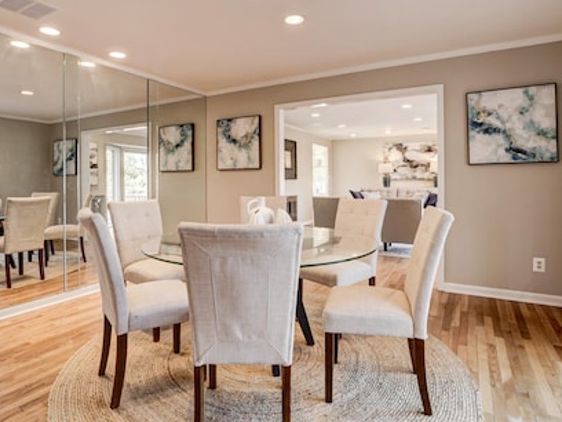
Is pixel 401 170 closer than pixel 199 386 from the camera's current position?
No

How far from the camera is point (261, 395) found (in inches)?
82.3

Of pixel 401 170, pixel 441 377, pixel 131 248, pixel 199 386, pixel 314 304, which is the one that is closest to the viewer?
pixel 199 386

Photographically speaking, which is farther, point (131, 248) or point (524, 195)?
point (524, 195)

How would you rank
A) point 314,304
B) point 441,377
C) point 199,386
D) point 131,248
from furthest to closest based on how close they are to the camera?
point 314,304
point 131,248
point 441,377
point 199,386

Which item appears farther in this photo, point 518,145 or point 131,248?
point 518,145

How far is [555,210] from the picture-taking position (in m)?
3.50

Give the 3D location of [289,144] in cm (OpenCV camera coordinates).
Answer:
(19, -161, 913)

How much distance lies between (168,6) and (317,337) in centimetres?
257

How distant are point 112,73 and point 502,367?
4.27 meters

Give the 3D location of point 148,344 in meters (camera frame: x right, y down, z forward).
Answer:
(-0.92, 0.90, 2.71)

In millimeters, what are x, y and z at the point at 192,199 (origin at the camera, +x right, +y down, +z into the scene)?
(-1230, -175, 5293)

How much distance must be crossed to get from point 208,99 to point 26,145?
240cm

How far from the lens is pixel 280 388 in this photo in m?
2.18

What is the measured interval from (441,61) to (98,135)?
3.66 m

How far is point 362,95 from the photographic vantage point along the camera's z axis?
13.8 feet

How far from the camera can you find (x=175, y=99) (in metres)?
4.97

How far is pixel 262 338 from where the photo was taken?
1620 millimetres

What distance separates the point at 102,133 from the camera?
4.17 meters

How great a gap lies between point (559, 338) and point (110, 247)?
9.88 ft

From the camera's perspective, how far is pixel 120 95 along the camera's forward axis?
427 cm

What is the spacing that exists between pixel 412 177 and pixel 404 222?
561 cm

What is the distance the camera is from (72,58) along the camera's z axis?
3585 mm
